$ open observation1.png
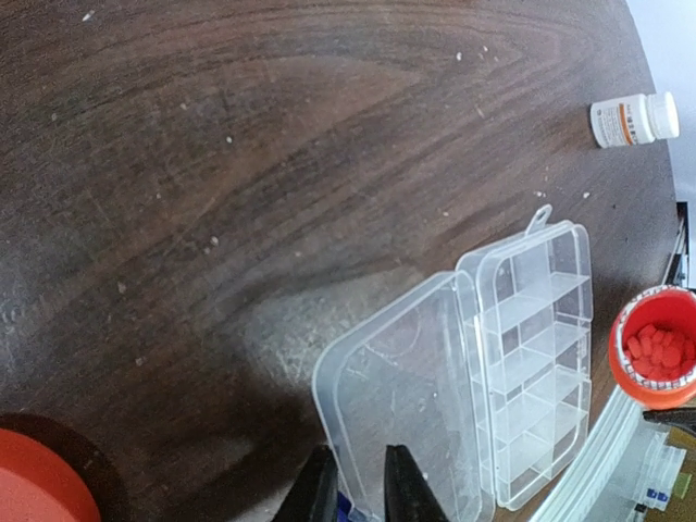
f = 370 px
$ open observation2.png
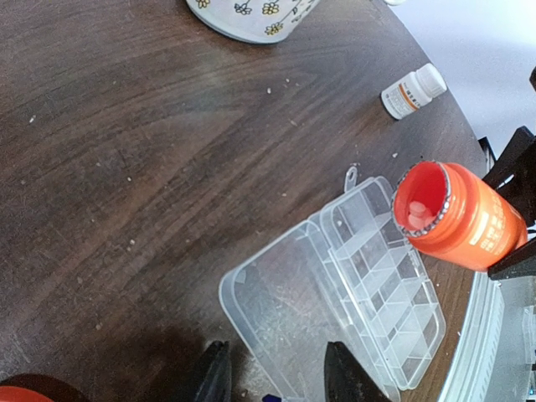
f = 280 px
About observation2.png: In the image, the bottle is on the right.
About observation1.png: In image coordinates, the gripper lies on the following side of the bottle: left.
